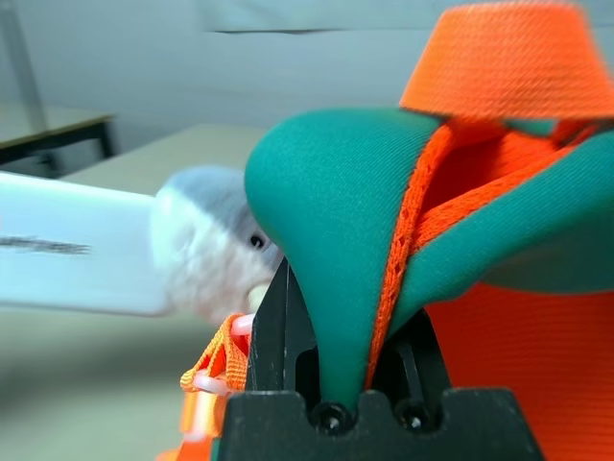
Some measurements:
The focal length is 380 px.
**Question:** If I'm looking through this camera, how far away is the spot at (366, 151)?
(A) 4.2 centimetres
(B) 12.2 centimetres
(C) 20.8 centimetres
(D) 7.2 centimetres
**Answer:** (D)

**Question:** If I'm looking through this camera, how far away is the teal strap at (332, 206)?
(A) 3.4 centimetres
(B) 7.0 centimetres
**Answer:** (B)

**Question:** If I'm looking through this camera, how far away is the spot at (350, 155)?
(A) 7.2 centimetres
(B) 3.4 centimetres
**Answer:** (A)

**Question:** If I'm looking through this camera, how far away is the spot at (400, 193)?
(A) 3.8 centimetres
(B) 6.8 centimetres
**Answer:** (B)

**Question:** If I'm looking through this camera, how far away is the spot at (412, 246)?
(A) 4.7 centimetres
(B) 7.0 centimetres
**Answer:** (B)

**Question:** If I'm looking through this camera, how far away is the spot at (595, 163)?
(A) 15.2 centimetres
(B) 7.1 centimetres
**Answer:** (B)

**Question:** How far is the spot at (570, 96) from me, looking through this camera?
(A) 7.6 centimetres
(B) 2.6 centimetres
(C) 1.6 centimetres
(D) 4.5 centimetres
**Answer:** (A)

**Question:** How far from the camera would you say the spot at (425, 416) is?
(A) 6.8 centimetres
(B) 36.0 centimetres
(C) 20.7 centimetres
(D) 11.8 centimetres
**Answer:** (A)

